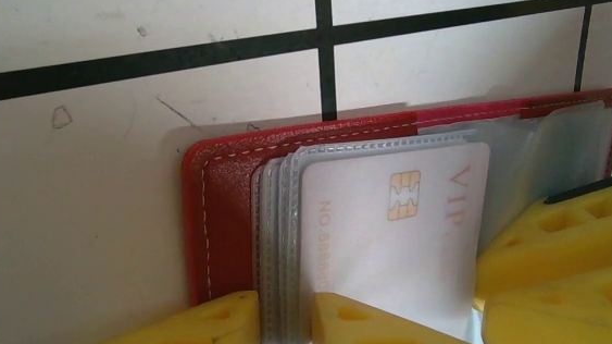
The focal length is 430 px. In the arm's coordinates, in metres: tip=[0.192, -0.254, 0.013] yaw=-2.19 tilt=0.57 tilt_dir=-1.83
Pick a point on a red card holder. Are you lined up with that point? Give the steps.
Red card holder: pixel (219, 166)
Spot straight below the gripper: (284, 311)
Error right in the picture ~ -0.012 m
Error up in the picture ~ 0.034 m
Picture right, in the arm's axes = (cos(yaw), sin(yaw)) = (cos(-2.19), sin(-2.19)) = (-0.580, -0.814)
Picture up, in the arm's axes = (-sin(yaw), cos(yaw)) = (0.814, -0.580)
Move = error right * picture right + error up * picture up = -0.012 * (-0.580, -0.814) + 0.034 * (0.814, -0.580) = (0.035, -0.010) m
Goal = tip + move = (0.192, -0.254) + (0.035, -0.010) = (0.227, -0.264) m
Distance to move = sqrt(0.035**2 + (-0.010)**2) = 0.036 m
Lined up (within 0.02 m)? 0.036 >= 0.02, so no
